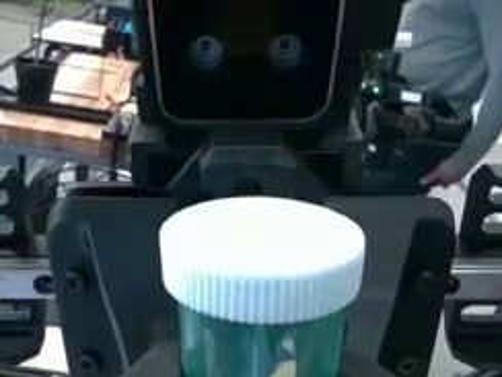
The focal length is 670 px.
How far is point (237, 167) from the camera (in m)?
0.160
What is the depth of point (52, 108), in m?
1.711
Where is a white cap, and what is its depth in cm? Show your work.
Position in the image: (264, 254)
Edge pixels: (161, 261), (363, 261)
Size in the image = 363 - 161 = 202 px
Real size ≈ 2.7 cm
Depth = focal length * real size / size in the image = 670 * 2.7 / 202 = 9.0 cm
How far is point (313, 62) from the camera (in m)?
0.156
